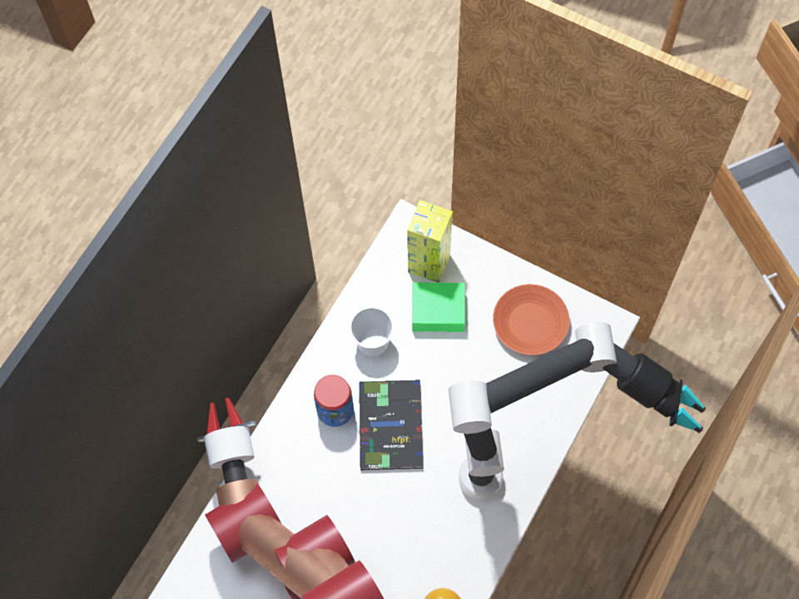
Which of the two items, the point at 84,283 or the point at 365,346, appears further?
the point at 365,346

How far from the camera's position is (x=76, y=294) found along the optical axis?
87.26 inches

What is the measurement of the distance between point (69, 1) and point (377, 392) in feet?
5.355

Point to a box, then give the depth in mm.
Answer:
(438, 307), 2616 mm

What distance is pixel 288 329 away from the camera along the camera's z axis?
11.157 feet

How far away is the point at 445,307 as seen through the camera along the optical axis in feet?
8.582

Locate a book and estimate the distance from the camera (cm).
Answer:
(390, 424), 255.3 cm

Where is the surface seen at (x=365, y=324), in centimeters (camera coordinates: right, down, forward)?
(-6.5, 4.7, 262.2)

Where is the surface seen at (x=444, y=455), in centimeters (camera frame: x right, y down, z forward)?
(8.3, 29.2, 254.2)

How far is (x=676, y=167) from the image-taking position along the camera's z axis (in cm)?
262.2

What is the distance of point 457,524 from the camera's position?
249.0 cm

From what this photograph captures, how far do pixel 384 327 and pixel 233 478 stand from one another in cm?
42.9

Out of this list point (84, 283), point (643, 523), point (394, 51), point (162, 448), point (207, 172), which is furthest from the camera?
point (394, 51)

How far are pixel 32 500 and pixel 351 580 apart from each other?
2.143 feet

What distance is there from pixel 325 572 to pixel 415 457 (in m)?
0.382

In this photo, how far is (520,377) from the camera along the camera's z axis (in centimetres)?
217.1

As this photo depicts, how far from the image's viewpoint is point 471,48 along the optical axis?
2641 mm

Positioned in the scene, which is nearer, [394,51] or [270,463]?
[270,463]

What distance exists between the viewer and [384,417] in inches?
100.76
